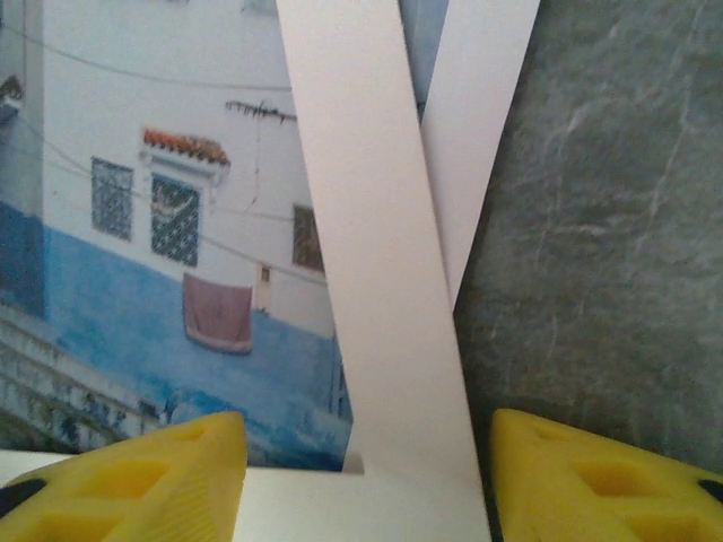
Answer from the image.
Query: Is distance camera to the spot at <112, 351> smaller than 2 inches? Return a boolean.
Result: False
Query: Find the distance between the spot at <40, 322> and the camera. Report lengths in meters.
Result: 0.144 meters.
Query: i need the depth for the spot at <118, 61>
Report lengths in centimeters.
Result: The camera is 11.4 centimeters from the spot at <118, 61>.
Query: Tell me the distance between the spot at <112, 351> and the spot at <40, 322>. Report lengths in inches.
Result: Somewhere around 1.3 inches.
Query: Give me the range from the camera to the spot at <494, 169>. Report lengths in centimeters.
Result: Maybe 8.4 centimeters.
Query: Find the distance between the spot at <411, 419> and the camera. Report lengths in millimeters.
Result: That's 94 millimeters.
